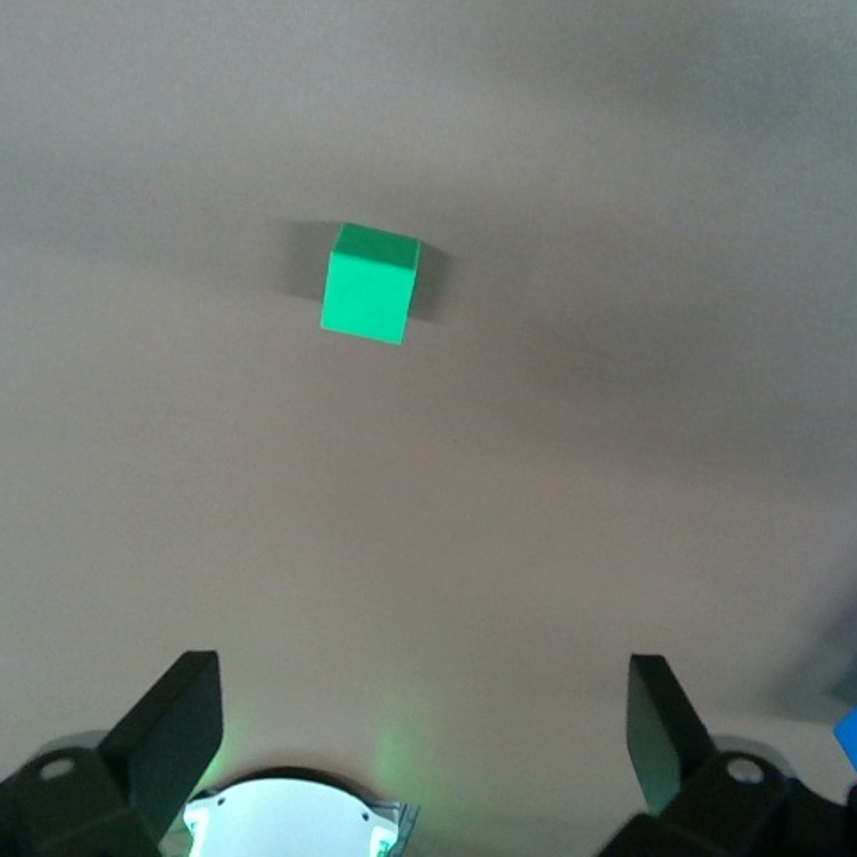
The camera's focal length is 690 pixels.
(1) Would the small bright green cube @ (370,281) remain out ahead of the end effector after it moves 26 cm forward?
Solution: nope
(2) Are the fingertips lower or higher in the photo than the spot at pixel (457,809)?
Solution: higher
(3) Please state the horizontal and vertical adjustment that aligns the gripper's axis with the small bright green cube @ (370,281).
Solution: left 1.2 in, up 4.5 in
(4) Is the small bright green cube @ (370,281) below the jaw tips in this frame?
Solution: nope
